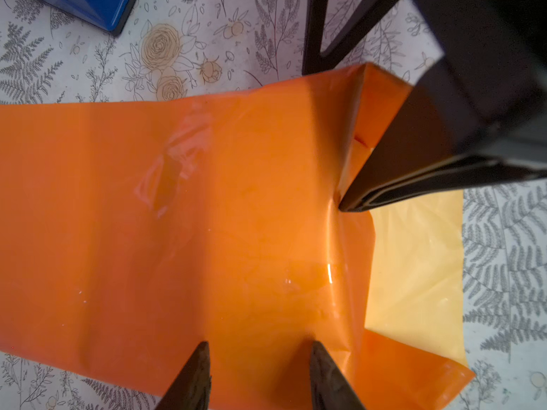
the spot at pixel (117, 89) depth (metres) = 0.213
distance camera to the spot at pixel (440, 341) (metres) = 0.152
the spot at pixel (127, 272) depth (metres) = 0.126
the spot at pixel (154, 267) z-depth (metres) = 0.120
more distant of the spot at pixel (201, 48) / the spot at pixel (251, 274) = spot at pixel (201, 48)
